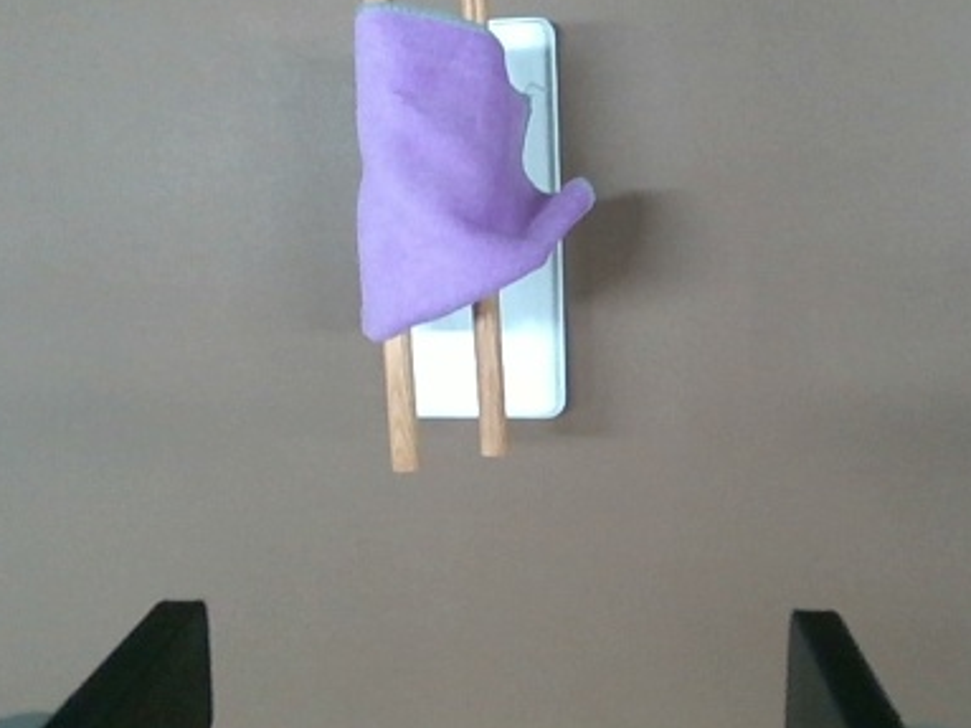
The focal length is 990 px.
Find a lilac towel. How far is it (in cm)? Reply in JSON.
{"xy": [457, 221], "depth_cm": 45.5}
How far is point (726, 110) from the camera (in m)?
0.578
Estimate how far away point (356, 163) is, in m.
0.613
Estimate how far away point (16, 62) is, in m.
0.637
